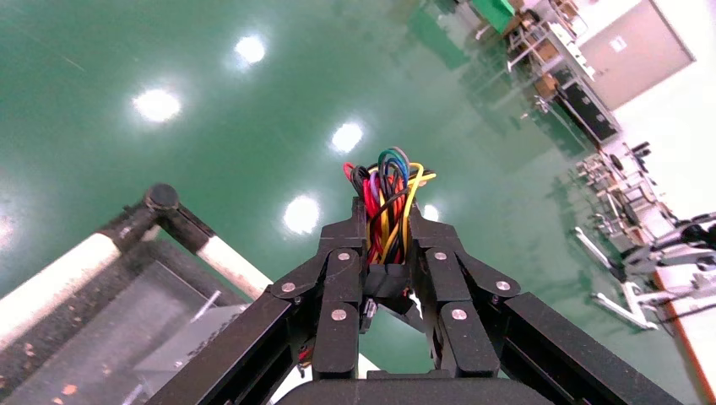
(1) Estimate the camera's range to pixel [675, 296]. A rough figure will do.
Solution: In this image, the depth of pixel [675, 296] is roughly 3.6 metres.
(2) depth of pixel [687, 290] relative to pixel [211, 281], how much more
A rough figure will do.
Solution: Measured from the camera, pixel [687, 290] sits behind pixel [211, 281] by 3.0 metres.
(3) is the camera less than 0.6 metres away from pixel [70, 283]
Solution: yep
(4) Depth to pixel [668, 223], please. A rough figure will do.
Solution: The range from the camera to pixel [668, 223] is 4.2 metres.
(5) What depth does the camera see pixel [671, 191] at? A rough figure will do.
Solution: The photo places pixel [671, 191] at a depth of 4.8 metres.
